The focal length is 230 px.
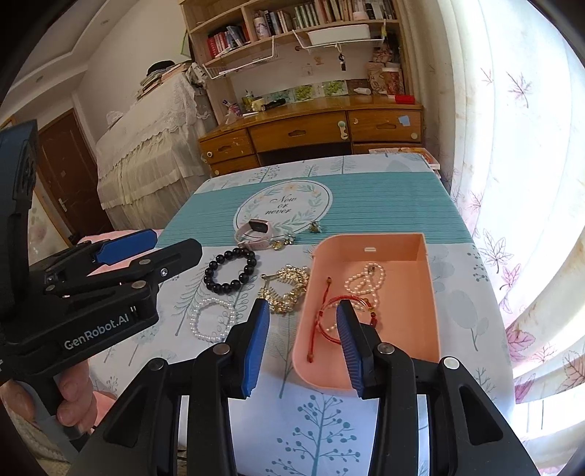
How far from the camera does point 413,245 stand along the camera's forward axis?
252mm

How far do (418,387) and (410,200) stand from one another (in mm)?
370

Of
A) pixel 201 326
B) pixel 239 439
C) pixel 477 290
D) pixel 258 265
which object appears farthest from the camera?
pixel 258 265

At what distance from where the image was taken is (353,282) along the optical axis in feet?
0.889

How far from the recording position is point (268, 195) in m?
0.486

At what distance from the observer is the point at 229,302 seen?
0.297 metres

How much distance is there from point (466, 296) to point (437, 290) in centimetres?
4.1

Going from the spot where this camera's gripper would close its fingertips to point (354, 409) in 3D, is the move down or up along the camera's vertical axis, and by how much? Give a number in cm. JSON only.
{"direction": "down", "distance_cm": 11.1}

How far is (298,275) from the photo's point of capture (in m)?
0.297

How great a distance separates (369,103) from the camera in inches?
31.89

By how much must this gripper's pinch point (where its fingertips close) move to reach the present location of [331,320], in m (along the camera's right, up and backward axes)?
(0.032, -0.040, -0.111)

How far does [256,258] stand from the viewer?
0.347 meters

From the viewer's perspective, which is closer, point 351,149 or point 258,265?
point 258,265

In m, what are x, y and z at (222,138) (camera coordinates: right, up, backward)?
(-0.427, 0.610, -1.050)

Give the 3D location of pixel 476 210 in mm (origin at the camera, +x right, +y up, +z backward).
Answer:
(511, 120, -497)

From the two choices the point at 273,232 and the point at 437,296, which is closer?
the point at 437,296

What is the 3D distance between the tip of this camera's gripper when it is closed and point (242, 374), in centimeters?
6.5

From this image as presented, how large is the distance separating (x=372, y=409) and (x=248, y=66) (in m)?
1.516

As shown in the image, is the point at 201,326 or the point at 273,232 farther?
the point at 273,232

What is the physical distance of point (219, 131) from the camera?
104.8 cm

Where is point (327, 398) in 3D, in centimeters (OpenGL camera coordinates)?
(2.5, -14.2, -18.2)

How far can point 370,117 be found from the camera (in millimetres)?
820

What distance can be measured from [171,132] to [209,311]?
1.312 m

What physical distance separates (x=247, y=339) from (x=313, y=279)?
162mm

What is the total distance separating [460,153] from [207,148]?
48.30 inches

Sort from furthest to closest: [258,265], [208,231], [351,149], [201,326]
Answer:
[351,149] > [208,231] > [258,265] > [201,326]

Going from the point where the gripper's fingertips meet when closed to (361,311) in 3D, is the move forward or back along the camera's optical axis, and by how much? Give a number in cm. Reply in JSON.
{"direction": "forward", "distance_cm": 11.2}
